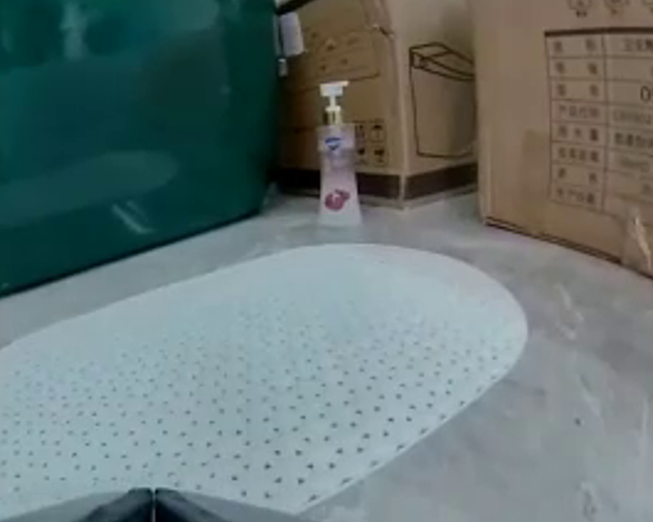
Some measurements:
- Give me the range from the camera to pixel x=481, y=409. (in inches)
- 10.9 inches
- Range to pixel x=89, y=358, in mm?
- 311 millimeters
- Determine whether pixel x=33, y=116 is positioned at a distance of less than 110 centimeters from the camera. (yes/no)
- yes
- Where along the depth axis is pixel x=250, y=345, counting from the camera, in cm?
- 34.4 centimeters
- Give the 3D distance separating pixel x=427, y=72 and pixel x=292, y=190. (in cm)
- 46.6 centimeters
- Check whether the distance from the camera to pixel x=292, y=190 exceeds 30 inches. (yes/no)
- yes
